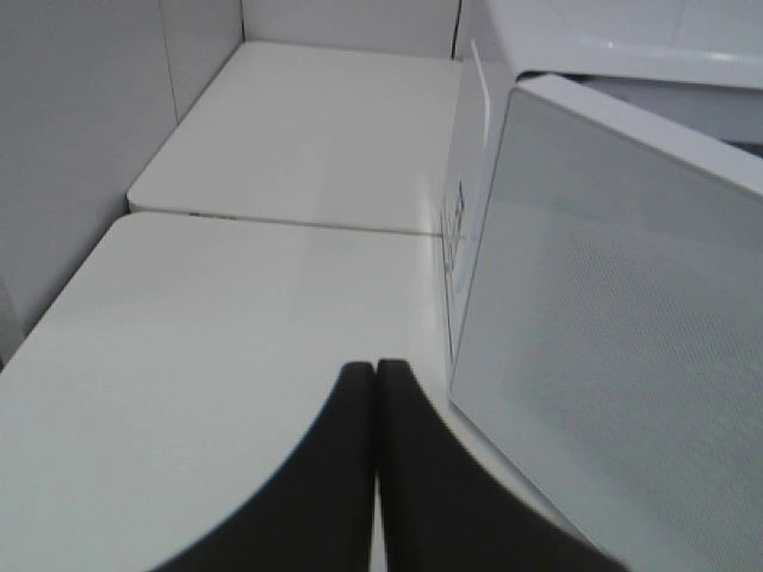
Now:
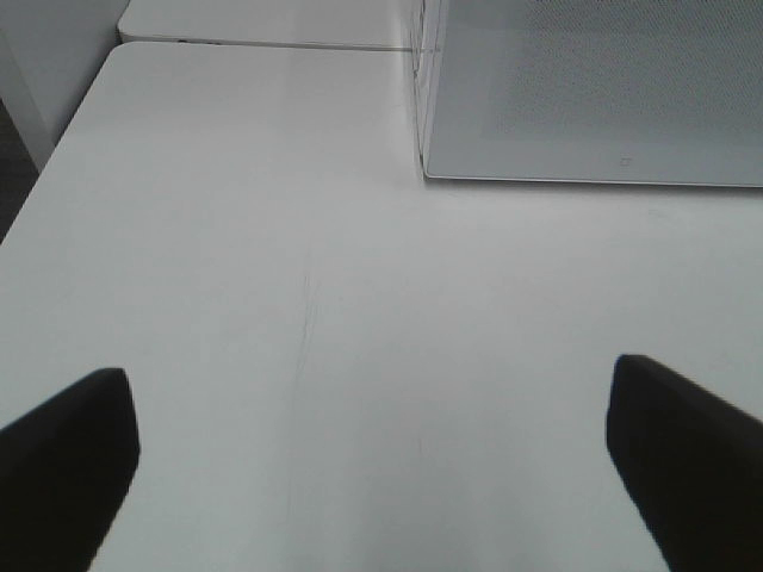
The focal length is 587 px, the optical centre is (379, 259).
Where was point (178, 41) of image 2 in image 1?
[189, 213]
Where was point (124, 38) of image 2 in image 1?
[132, 208]
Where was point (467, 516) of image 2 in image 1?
out of view
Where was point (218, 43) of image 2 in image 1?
[232, 218]
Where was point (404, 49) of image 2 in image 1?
[434, 234]
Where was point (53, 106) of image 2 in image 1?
[31, 289]
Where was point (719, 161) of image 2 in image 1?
out of view
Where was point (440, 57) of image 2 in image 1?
[487, 275]
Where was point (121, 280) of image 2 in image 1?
[57, 544]
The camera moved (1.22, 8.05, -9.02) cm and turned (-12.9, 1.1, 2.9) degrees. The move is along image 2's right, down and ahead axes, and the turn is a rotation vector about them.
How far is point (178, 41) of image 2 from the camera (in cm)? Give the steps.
Match in image 1: (189, 213)
Lens distortion: small
Without the rotation = (189, 213) rotated by (12.9, -1.1, -2.9) degrees = (162, 85)
Shift in y = 85 − 41 = 44 px
Pixels from centre = 85 − 259 = -174 px
Depth = (focal length × move down − pixels from centre × move ahead) / shift = (587 × 8.05 − (-174) × (-9.02)) / 44 = (4725.35 − 1569.48) / 44 = 3155.87 / 44 = 71.7 cm
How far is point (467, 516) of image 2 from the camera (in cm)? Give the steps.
Match in image 1: out of view, so can't triangulate
Depth by eye ≈ 35.4 cm
